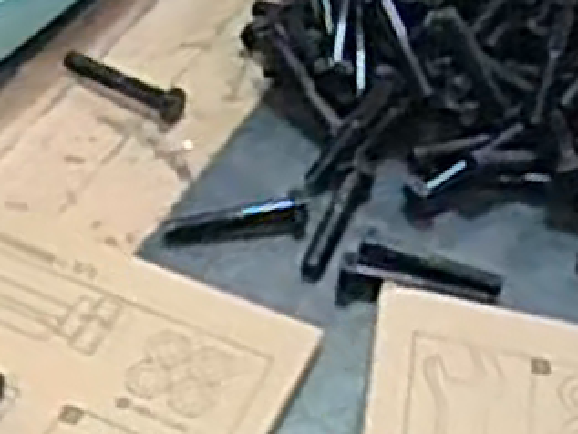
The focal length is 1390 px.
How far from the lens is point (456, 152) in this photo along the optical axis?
606 millimetres

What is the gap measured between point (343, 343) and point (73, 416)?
112 millimetres

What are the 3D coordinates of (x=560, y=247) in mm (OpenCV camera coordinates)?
(117, 13, 606)

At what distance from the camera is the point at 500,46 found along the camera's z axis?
63.4cm

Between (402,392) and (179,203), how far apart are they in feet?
0.442

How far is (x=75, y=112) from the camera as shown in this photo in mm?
632

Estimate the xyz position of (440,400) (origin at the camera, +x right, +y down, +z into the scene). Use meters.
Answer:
(0.057, 0.069, 0.524)

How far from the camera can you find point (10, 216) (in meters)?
0.583

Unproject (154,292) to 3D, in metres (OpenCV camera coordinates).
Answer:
(-0.054, 0.030, 0.553)

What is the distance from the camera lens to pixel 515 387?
534 millimetres

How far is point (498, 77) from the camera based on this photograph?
0.624 meters

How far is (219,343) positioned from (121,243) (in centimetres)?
7.0

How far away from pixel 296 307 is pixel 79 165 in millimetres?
121

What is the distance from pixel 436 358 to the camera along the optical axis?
537mm

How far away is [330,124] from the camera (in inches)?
24.61

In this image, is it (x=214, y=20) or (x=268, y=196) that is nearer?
(x=268, y=196)

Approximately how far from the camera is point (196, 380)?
52.5 cm

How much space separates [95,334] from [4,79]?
0.546ft

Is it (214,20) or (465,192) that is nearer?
(465,192)

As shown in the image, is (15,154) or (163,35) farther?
(163,35)

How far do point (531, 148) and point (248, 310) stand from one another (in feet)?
0.509
